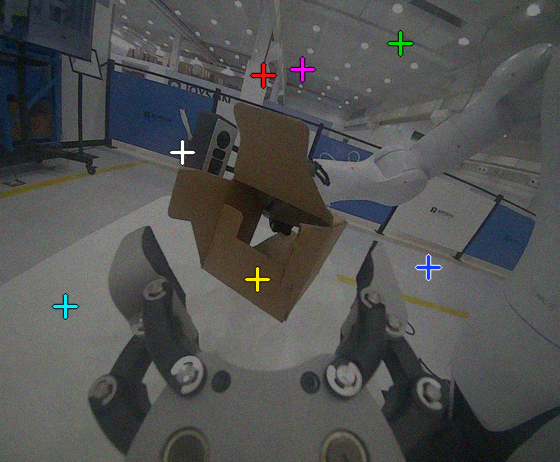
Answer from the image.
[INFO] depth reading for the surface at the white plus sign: 10.0 ft
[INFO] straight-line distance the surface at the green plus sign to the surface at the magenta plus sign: 8.5 ft
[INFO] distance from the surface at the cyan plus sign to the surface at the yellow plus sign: 1.0 ft
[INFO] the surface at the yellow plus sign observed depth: 0.5 ft
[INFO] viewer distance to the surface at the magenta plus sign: 18.5 ft
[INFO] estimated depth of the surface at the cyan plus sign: 0.9 ft
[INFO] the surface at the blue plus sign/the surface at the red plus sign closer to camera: The surface at the blue plus sign
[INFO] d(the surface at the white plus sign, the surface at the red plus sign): 7.9 ft
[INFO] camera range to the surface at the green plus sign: 12.5 ft
